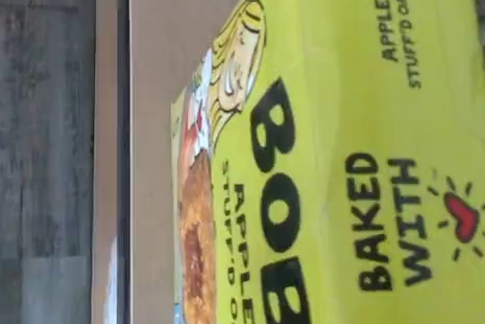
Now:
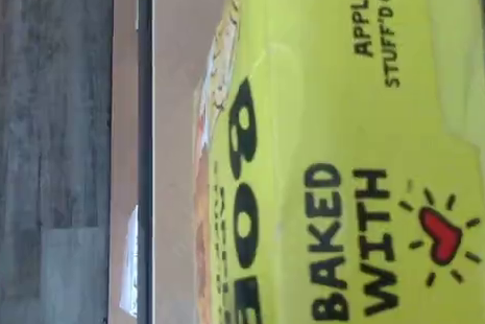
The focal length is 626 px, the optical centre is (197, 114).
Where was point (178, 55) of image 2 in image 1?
[155, 72]
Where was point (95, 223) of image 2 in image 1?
[77, 251]
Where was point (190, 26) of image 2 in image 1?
[166, 45]
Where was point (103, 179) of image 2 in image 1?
[86, 207]
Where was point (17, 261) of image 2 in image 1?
out of view
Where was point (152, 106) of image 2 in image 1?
[130, 120]
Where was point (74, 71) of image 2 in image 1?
[57, 100]
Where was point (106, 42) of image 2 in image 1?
[89, 71]
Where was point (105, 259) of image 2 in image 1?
[88, 288]
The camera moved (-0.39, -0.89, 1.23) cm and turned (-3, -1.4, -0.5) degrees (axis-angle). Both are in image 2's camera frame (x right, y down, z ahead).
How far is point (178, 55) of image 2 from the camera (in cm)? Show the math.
In image 1: (155, 72)
Lens distortion: small
Corrected for the turn = (155, 72) rotated by (3, 1.4, 0.5) degrees = (171, 39)
Disparity in y = 39 - 55 = -16 px
Pixels from centre = 39 - 114 = -75 px
Depth = (focal length * move down - pixels from centre * move ahead) / disparity = (626 * (-0.89) - (-75) * 1.23) / (-16) = (-557.14 - (-92.25)) / (-16) = -464.89 / (-16) = 29.1 cm
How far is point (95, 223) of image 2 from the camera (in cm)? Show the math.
In image 1: (77, 251)
Lens distortion: small
Corrected for the turn = (77, 251) rotated by (3, 1.4, 0.5) degrees = (93, 216)
Disparity in y = 216 - 223 = -7 px, too small to triangulate
Depth ≈ 96.3 cm
